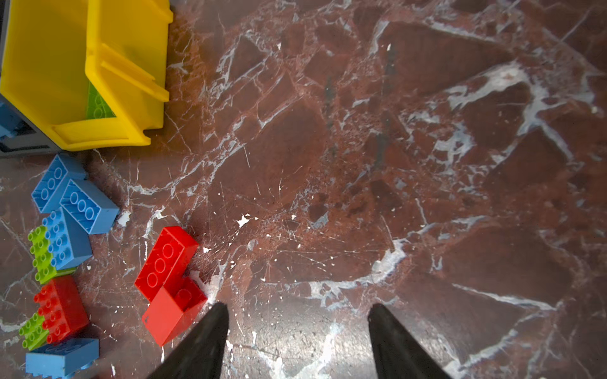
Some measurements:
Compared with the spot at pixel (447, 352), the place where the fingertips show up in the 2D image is higher.
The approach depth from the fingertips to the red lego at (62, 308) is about 98 mm.
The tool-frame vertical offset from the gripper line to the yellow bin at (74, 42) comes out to 120 mm up.
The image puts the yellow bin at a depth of 243 mm.
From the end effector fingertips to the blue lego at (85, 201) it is 285 mm.
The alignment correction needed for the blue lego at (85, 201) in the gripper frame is 242 mm left and 32 mm down.
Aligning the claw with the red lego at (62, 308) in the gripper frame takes 272 mm left and 136 mm down.
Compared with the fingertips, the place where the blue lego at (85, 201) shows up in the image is higher.
